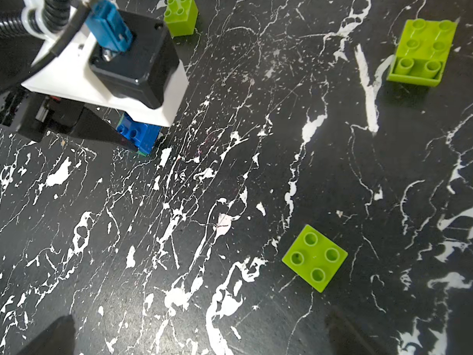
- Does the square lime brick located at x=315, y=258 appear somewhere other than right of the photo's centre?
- no
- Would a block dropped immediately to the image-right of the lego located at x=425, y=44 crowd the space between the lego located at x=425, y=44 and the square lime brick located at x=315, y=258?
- no
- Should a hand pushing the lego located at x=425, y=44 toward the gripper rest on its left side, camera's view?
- no
